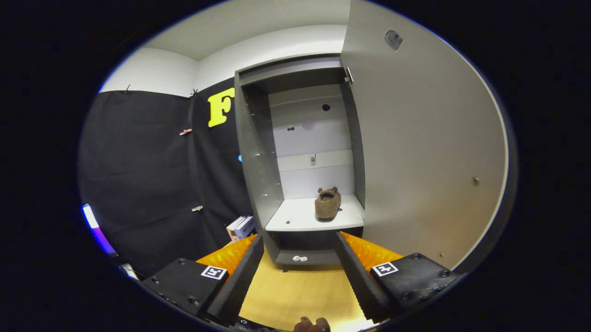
[request] Find a cabinet and give the pixel.
[reply] (x=259, y=152)
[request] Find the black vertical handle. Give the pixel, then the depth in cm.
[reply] I can't tell, because I don't see any black vertical handle.
[request] how far is the surface at (x=308, y=108) from the surface at (x=235, y=74) in real life
Roughly is fine.
[reply] Close to 37 cm.
[request] Which one's nearer, the surface at (x=189, y=160) or the surface at (x=312, y=223)?
[reply] the surface at (x=312, y=223)
